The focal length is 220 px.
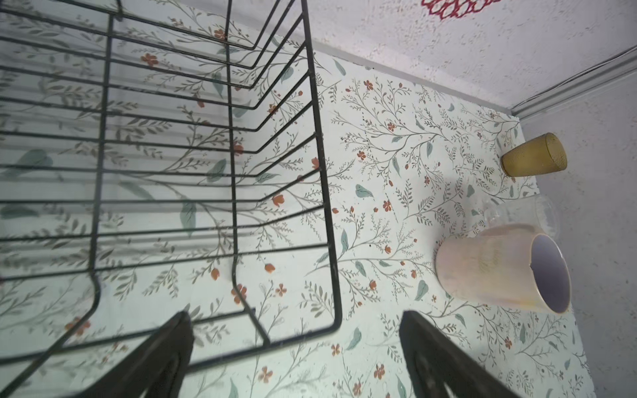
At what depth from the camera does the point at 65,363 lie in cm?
17.3

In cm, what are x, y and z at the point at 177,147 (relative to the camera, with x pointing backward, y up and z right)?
(-23.9, 5.0, -13.0)

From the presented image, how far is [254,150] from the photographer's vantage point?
0.894 feet

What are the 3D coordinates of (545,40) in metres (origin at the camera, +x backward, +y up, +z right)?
(-0.424, 0.277, 0.468)

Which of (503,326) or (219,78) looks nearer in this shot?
(219,78)

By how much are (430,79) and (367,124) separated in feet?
0.80

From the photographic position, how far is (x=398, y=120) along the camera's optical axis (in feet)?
1.28

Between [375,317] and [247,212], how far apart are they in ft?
0.68

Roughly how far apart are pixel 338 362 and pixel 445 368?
0.23 meters

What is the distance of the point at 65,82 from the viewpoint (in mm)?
212

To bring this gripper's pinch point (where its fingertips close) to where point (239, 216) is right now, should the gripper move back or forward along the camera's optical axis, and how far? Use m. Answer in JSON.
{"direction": "forward", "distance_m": 0.154}

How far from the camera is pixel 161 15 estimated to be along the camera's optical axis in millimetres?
264

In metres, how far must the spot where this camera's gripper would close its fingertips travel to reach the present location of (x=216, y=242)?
0.16

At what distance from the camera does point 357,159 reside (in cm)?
33.4

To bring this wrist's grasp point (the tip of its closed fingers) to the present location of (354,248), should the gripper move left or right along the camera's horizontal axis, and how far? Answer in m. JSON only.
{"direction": "right", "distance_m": 0.074}

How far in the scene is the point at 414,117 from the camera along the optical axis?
0.41 m

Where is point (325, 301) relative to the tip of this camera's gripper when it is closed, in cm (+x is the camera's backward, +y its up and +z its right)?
(-17.2, -6.6, 3.1)

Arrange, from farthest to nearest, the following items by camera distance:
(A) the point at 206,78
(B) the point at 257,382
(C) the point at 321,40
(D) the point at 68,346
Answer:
(C) the point at 321,40
(A) the point at 206,78
(B) the point at 257,382
(D) the point at 68,346

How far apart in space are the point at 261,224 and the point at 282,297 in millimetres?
79

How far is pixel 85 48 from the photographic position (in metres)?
0.23

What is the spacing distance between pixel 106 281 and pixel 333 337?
0.764ft

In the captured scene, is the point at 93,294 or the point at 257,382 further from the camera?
the point at 257,382

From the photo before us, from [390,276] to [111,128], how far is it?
36.5 cm

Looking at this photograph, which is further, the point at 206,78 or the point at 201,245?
the point at 206,78

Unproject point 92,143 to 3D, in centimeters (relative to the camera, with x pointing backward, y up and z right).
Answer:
(-21.0, 4.8, -19.5)

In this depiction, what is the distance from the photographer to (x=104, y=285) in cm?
19.2

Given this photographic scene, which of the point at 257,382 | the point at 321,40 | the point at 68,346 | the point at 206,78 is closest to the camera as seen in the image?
the point at 68,346
